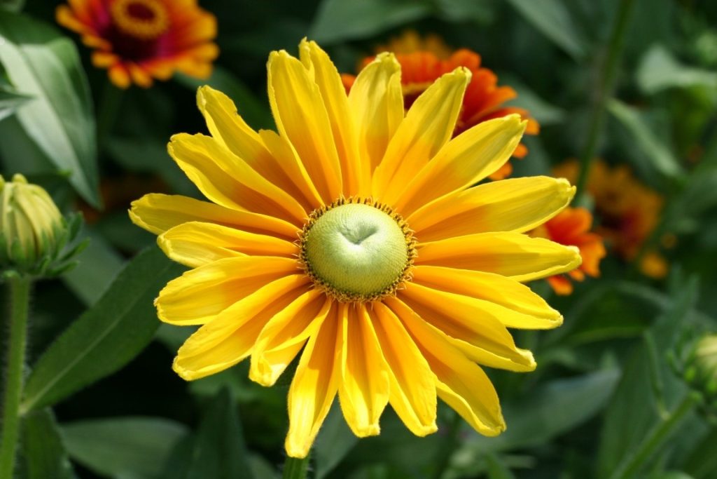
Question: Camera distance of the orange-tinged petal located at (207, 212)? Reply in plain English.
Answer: The camera is separated from the orange-tinged petal located at (207, 212) by 31.2 centimeters.

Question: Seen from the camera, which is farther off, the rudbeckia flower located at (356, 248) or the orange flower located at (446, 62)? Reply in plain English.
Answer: Seen from the camera, of the rudbeckia flower located at (356, 248) and the orange flower located at (446, 62) the further one is the orange flower.

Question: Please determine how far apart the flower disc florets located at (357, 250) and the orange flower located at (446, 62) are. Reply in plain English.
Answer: The direct distance between the flower disc florets located at (357, 250) and the orange flower located at (446, 62) works out to 8.2 centimeters.

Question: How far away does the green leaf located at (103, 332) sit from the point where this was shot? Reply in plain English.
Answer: From where the picture was taken, the green leaf located at (103, 332) is about 35.5 centimeters away.

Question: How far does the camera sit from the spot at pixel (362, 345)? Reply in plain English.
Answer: Seen from the camera, the spot at pixel (362, 345) lies at a depth of 31.1 centimeters.

